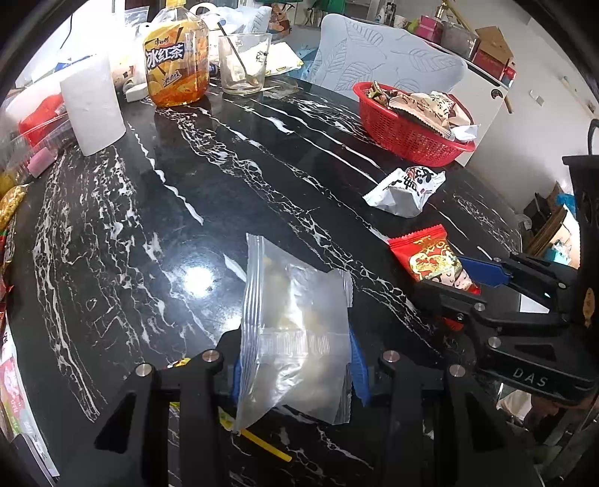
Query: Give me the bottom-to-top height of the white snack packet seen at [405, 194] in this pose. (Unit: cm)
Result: approximately 3.4 cm
